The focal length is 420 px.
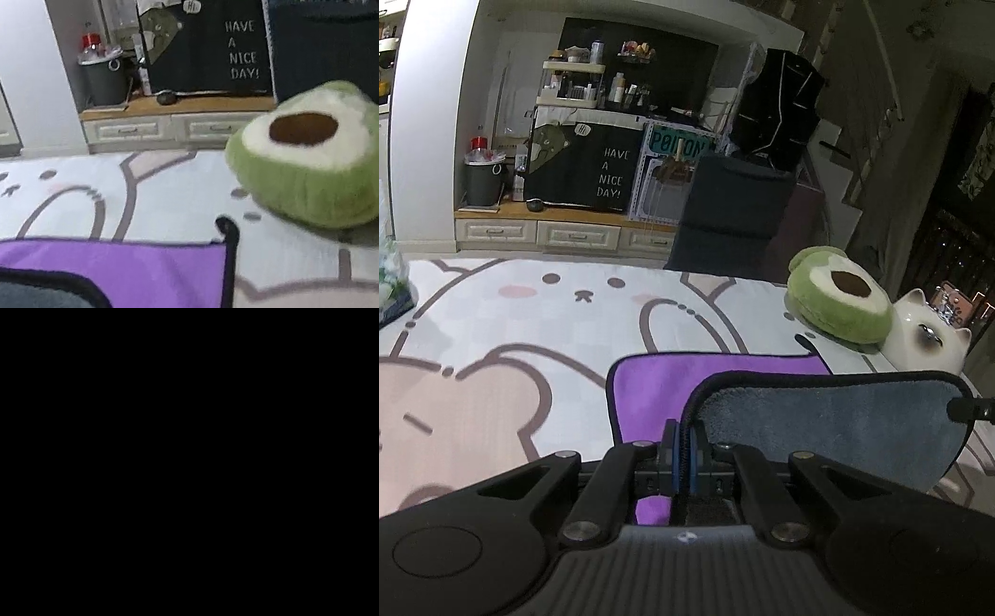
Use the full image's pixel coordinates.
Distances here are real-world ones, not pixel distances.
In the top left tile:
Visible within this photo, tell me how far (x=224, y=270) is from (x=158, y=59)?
6.123 ft

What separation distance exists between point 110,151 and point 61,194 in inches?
72.16

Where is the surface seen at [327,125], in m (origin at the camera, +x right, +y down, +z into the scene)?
(0.126, -0.031, 0.372)

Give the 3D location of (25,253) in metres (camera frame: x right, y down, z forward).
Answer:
(-0.165, 0.097, 0.391)

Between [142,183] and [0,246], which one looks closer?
[0,246]

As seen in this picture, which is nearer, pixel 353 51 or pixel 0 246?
pixel 0 246

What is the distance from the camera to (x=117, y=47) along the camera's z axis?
7.206 ft

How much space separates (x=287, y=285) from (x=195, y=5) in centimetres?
180.7

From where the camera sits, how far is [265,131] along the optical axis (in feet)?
1.296

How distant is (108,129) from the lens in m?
2.231

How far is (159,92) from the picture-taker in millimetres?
2153

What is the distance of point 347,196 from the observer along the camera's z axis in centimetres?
32.8

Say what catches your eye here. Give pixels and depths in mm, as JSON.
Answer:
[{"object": "towel", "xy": [161, 283], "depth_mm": 335}, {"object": "bin", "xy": [104, 80], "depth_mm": 2176}, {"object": "cushion", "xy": [318, 159], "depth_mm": 342}]

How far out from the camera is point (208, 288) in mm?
324

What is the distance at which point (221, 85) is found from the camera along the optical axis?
2090 millimetres

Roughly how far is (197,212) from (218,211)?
0.86 inches

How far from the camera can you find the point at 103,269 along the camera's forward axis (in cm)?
35.8

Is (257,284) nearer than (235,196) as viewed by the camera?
Yes
